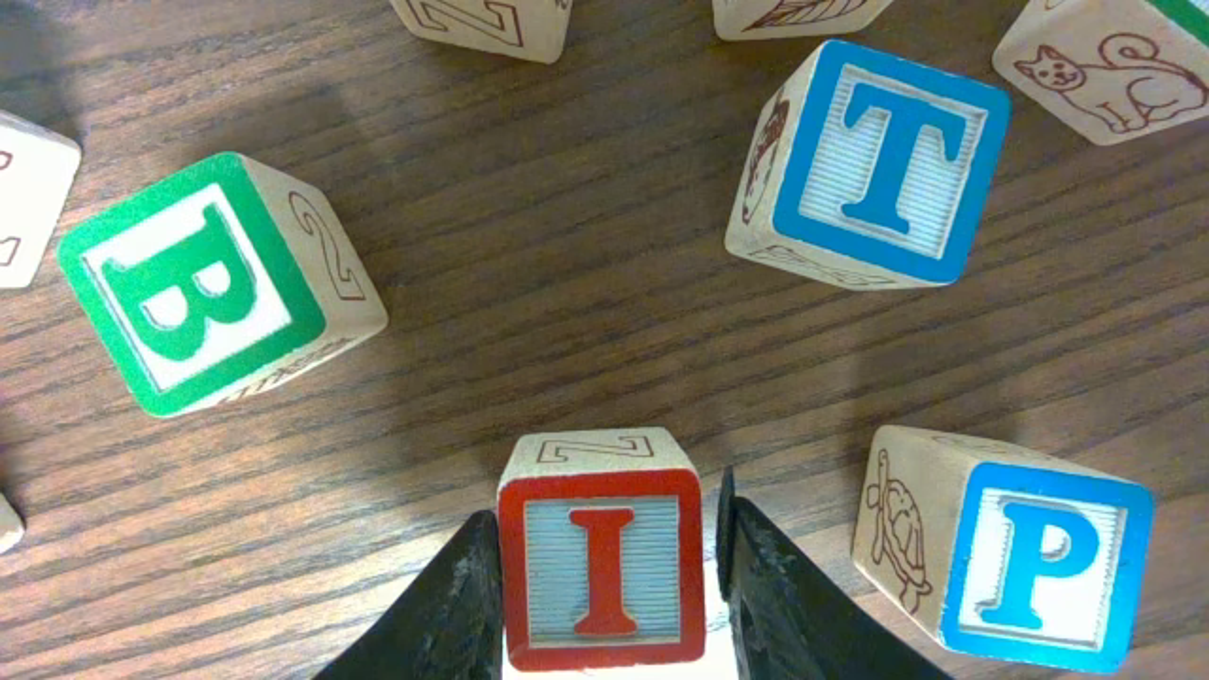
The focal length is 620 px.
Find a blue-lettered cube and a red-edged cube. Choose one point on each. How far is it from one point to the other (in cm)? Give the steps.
Blue-lettered cube: pixel (1002, 541), depth ≈ 9.1 cm
Red-edged cube: pixel (601, 484), depth ≈ 8.7 cm
Gap in the image plane ≈ 6.1 cm
Depth gap = 9.1 − 8.7 = 0.4 cm
Total distance = √(gap in the image plane² + depth gap²) = √(6.1² + 0.4²) = 6.1 cm
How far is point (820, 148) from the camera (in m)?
0.09
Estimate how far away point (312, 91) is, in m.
0.12
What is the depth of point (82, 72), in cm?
11.4
